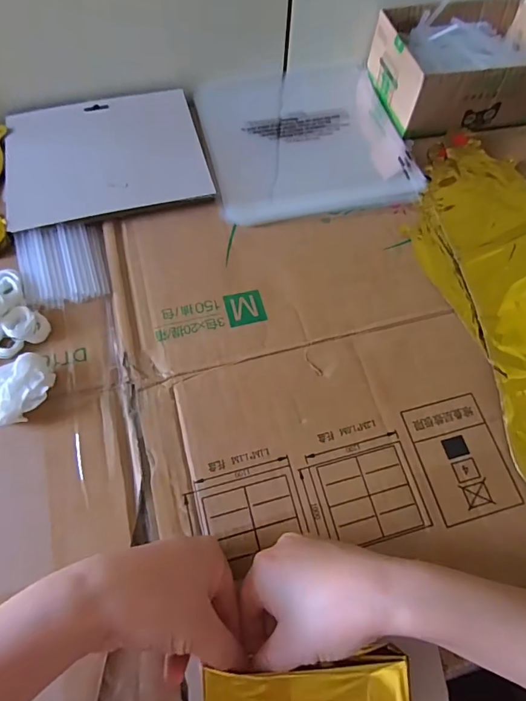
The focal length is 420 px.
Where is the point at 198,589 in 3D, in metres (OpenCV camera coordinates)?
(-0.035, 0.131, 0.232)

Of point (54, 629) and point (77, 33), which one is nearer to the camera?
point (54, 629)

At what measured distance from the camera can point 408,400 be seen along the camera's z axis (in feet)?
1.142

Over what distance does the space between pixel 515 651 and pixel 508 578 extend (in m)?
0.097

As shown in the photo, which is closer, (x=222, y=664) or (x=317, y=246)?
(x=222, y=664)

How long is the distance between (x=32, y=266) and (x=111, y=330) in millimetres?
100

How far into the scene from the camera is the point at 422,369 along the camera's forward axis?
1.174ft

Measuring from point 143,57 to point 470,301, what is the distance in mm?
613

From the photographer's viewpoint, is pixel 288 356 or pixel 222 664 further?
pixel 288 356

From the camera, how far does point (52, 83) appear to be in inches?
23.50

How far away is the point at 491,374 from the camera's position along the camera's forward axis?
0.357 m

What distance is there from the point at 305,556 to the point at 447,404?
0.596 feet

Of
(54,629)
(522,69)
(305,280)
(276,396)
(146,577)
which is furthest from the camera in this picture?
(522,69)

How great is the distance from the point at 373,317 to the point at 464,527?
0.181 metres

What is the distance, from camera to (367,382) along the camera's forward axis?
0.353 metres

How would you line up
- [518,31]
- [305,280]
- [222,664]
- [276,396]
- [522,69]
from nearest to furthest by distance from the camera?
[222,664] < [276,396] < [305,280] < [522,69] < [518,31]

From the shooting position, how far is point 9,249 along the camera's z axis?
395mm

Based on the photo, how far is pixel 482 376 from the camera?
0.356 metres

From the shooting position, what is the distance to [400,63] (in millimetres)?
454

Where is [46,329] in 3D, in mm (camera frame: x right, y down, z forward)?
(-186, -18, 362)

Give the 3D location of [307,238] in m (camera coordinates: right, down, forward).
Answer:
(0.044, -0.110, 0.416)

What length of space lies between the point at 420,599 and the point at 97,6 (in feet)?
2.563

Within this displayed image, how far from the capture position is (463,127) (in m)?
0.492
